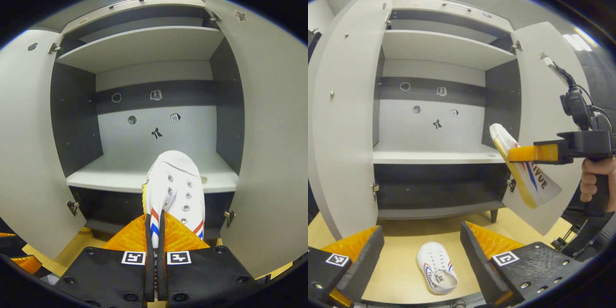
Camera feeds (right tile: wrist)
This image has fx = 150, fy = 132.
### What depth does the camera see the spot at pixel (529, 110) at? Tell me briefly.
Around 0.44 meters.

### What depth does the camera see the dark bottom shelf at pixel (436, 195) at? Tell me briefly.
Around 0.55 meters.

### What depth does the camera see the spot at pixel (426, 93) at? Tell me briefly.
Around 0.55 meters.

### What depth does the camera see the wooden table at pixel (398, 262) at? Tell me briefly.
Around 0.30 meters.

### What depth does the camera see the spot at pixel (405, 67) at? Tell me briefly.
Around 0.48 meters.

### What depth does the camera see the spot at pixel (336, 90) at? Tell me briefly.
Around 0.11 meters.

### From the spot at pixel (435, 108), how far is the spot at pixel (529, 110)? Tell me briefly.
Roughly 0.37 meters in a straight line.

